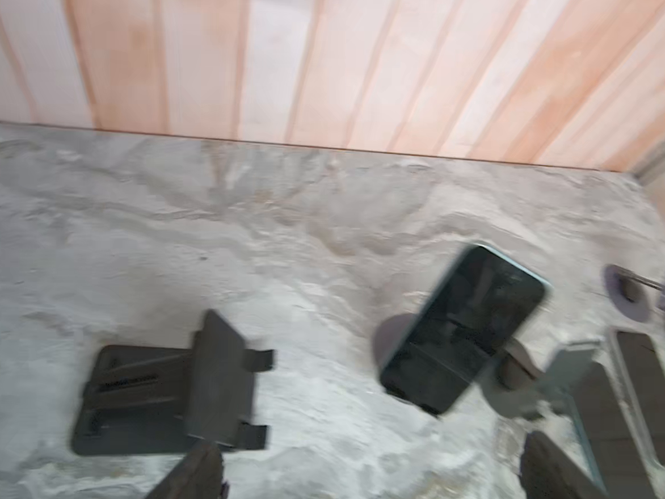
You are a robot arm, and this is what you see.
The TCP must translate sideways to align with the black folding stand at x=167, y=400, by 12.5 cm to the left.
The TCP must translate sideways to align with the phone at x=463, y=327, by 7.2 cm to the right.
From the lens, the black folding stand at x=167, y=400 is about 23.7 cm away.
Looking down the gripper's axis, the fingertips are behind the phone at x=463, y=327 by 16.9 cm.
